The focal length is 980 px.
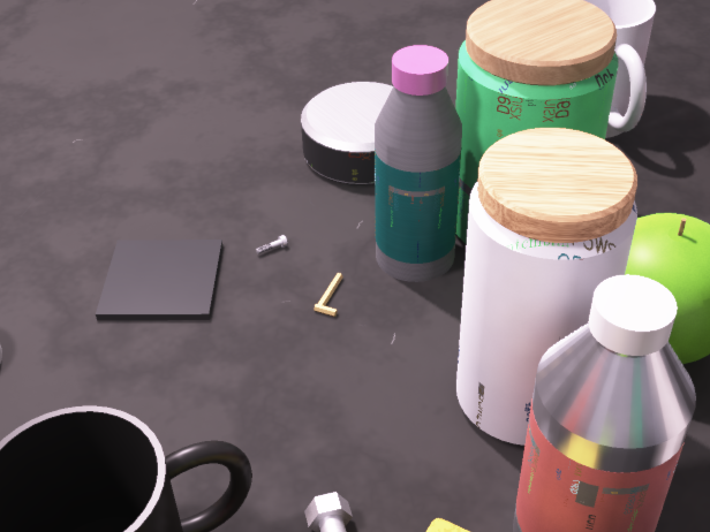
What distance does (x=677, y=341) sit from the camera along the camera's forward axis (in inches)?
19.87

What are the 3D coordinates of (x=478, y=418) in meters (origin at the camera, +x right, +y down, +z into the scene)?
(0.064, 0.079, 0.505)

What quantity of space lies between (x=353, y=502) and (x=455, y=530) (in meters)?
0.07

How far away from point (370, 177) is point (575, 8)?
0.18 m

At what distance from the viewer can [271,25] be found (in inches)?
33.32

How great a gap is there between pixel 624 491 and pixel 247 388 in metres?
0.23

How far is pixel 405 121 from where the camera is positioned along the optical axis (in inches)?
20.98

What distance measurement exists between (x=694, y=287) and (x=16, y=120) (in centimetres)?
51.2

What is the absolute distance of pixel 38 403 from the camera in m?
0.54

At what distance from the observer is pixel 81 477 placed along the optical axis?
0.45 meters

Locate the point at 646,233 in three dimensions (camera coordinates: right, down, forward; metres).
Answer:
(0.152, -0.017, 0.516)

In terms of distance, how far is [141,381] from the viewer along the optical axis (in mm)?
546

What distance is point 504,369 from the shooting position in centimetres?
46.9

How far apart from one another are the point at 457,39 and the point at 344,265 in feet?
0.96

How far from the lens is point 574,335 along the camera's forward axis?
1.280 feet

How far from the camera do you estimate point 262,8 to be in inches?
34.26

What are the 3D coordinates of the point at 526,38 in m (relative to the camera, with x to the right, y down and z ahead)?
(0.093, -0.123, 0.534)
